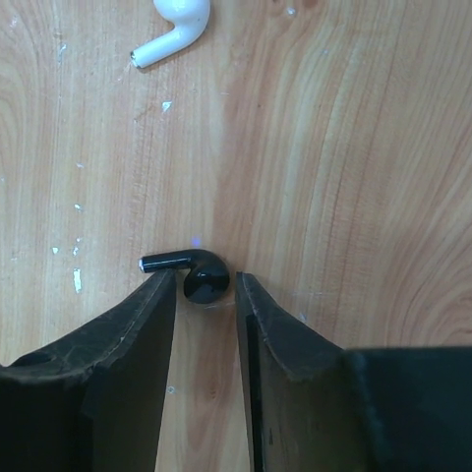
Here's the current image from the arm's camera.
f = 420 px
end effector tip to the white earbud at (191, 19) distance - 9 centimetres
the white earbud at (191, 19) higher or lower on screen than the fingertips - higher
